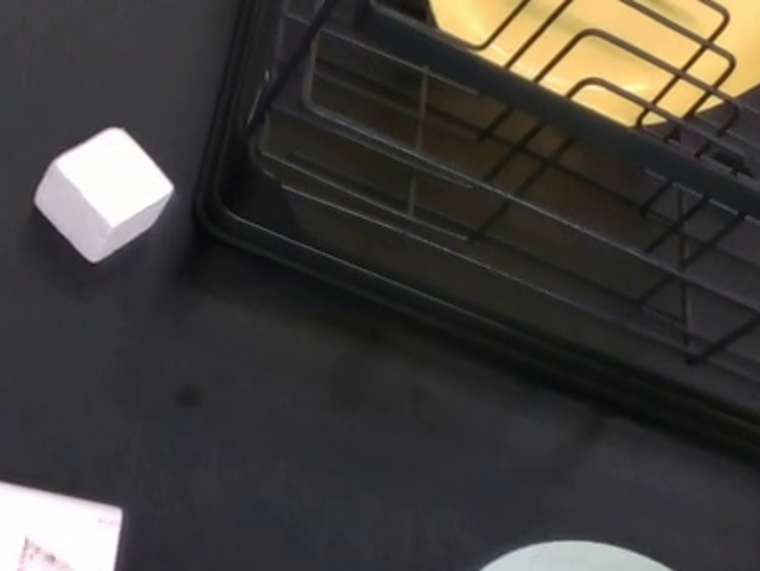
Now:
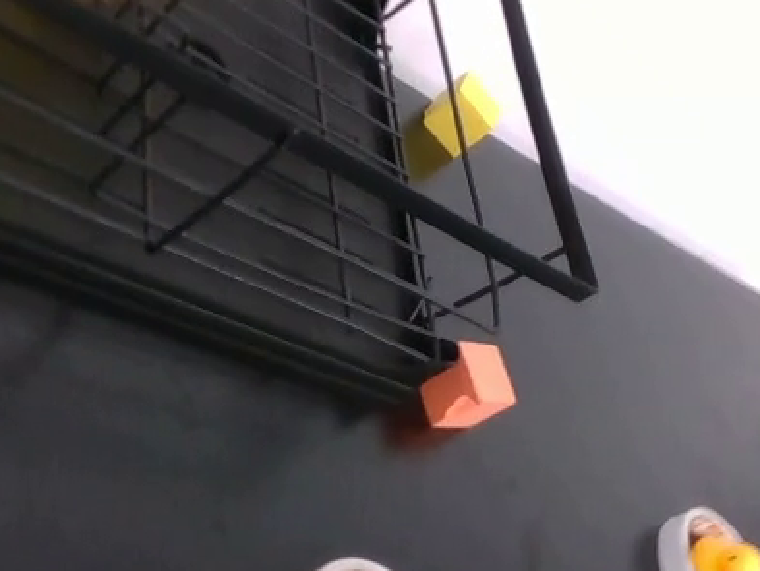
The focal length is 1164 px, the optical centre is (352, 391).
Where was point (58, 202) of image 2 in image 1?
[608, 319]
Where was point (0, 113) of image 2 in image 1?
[556, 240]
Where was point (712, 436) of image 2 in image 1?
out of view
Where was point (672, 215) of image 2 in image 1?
out of view
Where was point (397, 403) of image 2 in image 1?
out of view
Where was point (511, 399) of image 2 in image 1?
out of view
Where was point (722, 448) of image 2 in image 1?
out of view
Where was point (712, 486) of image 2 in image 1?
out of view
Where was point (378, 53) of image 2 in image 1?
out of view
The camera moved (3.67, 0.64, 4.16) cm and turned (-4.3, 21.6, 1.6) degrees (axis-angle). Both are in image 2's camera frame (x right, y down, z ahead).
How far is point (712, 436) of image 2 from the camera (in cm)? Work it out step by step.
In image 1: out of view, so can't triangulate
Depth by eye ≈ 91.8 cm
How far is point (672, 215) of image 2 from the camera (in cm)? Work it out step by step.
In image 1: out of view, so can't triangulate
Depth by eye ≈ 104.3 cm
